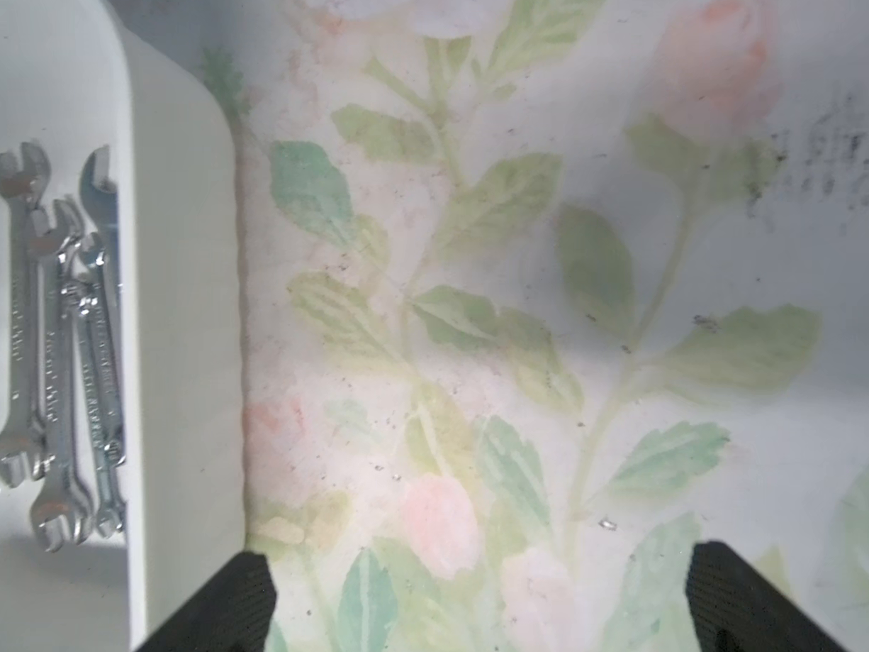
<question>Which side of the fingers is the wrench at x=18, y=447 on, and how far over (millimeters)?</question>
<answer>213 mm left, approximately.</answer>
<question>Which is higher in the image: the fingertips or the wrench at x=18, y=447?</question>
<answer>The wrench at x=18, y=447 is higher in the image.</answer>
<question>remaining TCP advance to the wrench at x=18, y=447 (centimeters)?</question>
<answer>Approx. 10.7 cm.</answer>
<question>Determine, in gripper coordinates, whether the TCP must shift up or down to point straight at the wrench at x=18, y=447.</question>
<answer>You'd move down.</answer>
